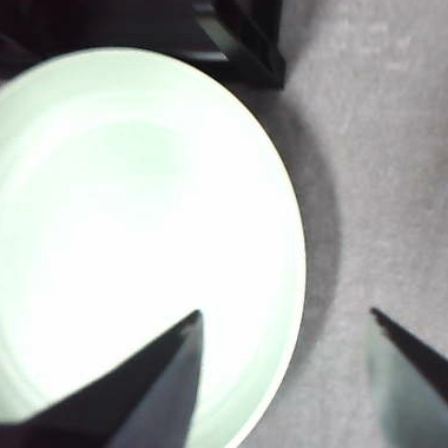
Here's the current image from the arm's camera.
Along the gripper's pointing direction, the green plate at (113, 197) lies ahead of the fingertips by 136 mm.
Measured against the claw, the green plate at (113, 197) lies left.
